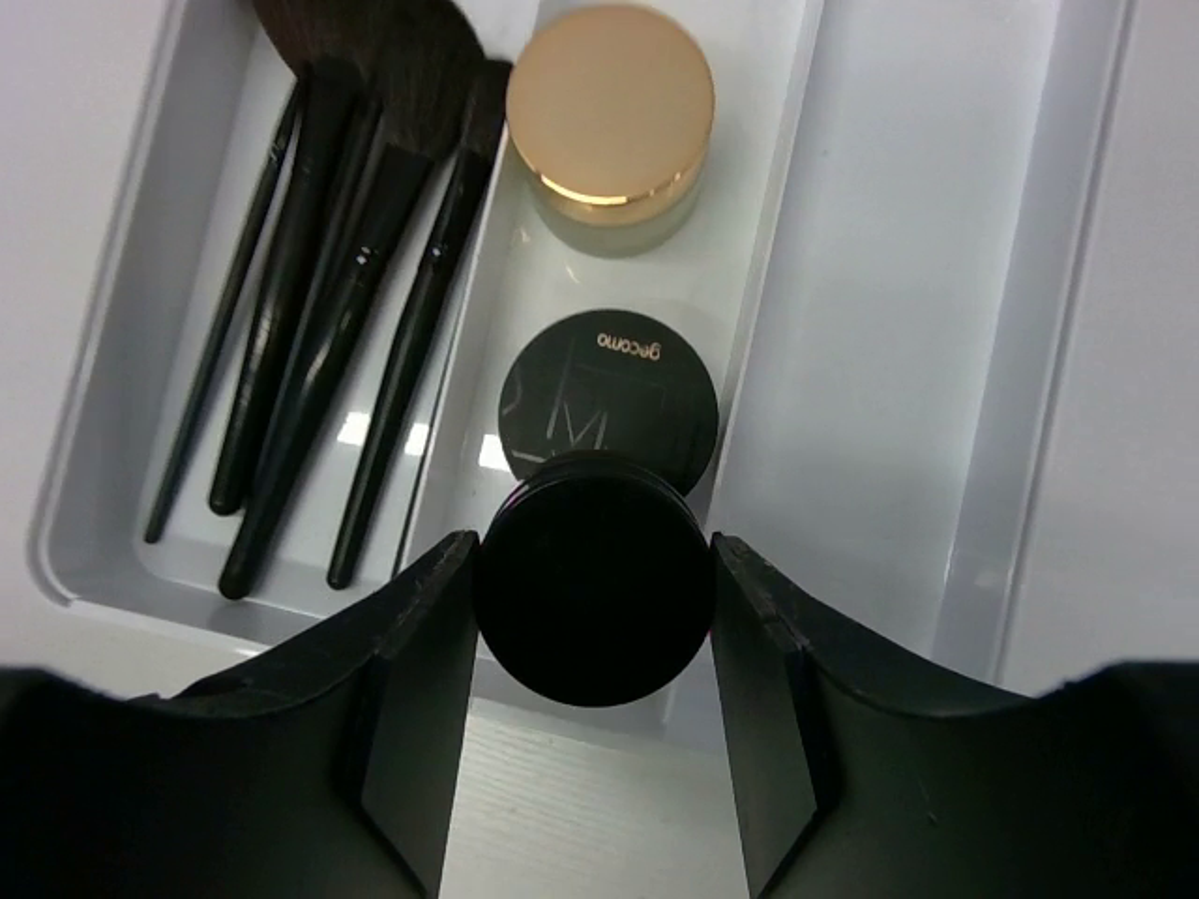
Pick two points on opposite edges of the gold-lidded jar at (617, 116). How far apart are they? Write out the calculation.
Actual size ≈ 5.4 cm
Endpoints: (508, 116), (712, 116)
Apparent size = 712 − 508 = 204 px
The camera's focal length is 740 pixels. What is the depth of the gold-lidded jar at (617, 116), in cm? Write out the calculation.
Depth = focal length × actual size ÷ apparent size = 740 × 5.4 ÷ 204 = 19.6 cm
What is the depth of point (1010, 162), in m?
0.23
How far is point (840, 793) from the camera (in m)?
0.07
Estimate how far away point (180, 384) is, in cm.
23.9
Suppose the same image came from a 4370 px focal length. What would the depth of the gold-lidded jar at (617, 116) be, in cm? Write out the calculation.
Depth = focal length × actual size ÷ apparent size = 4370 × 5.4 ÷ 204 = 115.7 cm
